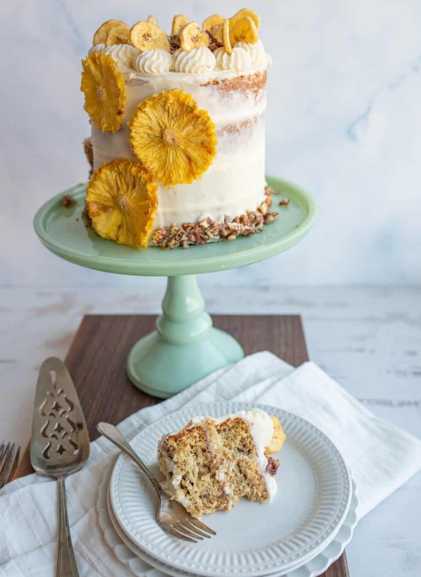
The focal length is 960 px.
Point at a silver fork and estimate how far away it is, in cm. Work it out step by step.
Location: (166, 506)
Edge pixels: (103, 423), (196, 542)
Size in pixels = √((196 - 103)² + (542 - 423)²) = 151 px
True size ≈ 12.5 cm
Depth = focal length × true size / size in pixels = 960 × 12.5 / 151 = 79.5 cm
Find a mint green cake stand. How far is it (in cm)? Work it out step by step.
Location: (182, 299)
Edge pixels: (43, 244), (294, 244)
Size in pixels = 294 - 43 = 251 px
True size ≈ 26.4 cm
Depth = focal length × true size / size in pixels = 960 × 26.4 / 251 = 101.0 cm
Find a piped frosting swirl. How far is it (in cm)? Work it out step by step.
Location: (193, 60)
Edge pixels: (172, 61), (216, 60)
Size in pixels = √((216 - 172)² + (61 - 60)²) = 44 px
True size ≈ 3.9 cm
Depth = focal length × true size / size in pixels = 960 × 3.9 / 44 = 85.1 cm
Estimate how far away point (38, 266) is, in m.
1.324
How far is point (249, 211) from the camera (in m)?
0.941
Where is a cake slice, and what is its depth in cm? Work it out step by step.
Location: (221, 460)
Edge pixels: (162, 481), (285, 437)
Size in pixels = √((285 - 162)² + (481 - 437)²) = 131 px
True size ≈ 11.0 cm
Depth = focal length × true size / size in pixels = 960 × 11.0 / 131 = 80.6 cm
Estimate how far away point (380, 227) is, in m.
1.273
